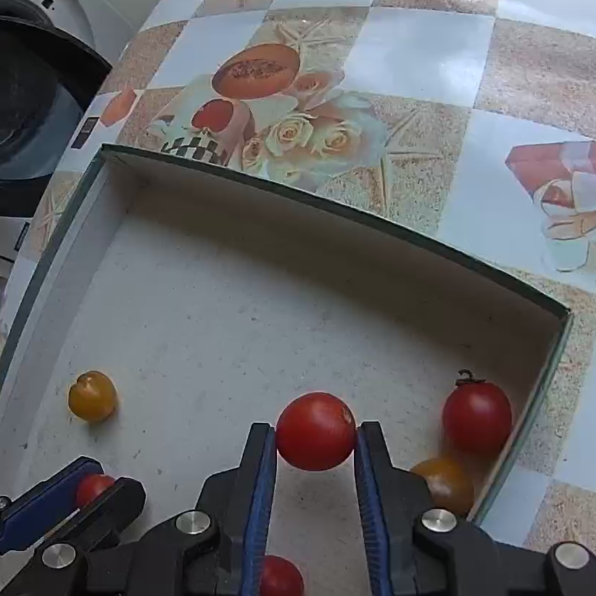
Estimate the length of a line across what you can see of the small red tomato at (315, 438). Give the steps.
Real size ≈ 2.2 cm
Edges: (315, 392), (315, 470)
Size in pixels = 470 - 392 = 78 px
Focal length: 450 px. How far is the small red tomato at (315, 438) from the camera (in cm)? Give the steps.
Depth = focal length * real size / size in pixels = 450 * 2.2 / 78 = 12.7 cm
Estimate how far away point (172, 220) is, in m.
0.199
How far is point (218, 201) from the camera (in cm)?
17.9
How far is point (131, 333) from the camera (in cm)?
19.3
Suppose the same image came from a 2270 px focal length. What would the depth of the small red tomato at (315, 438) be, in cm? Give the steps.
Depth = focal length * real size / size in pixels = 2270 * 2.2 / 78 = 64.0 cm
